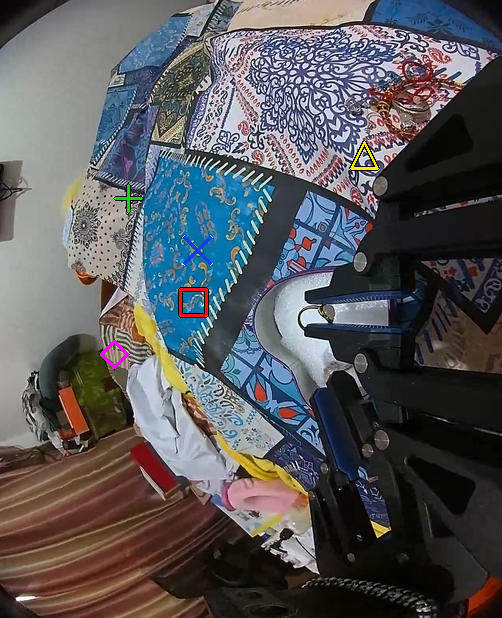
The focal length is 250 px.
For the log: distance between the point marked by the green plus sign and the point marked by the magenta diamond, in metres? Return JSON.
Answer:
{"value_m": 0.741}
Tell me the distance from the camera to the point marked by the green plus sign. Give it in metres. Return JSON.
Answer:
{"value_m": 0.429}
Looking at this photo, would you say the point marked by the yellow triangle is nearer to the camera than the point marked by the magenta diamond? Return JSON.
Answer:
{"value": true}
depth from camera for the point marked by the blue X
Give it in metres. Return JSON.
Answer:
{"value_m": 0.251}
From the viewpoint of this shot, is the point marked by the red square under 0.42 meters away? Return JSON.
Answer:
{"value": true}
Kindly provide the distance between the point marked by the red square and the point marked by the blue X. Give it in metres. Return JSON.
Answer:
{"value_m": 0.055}
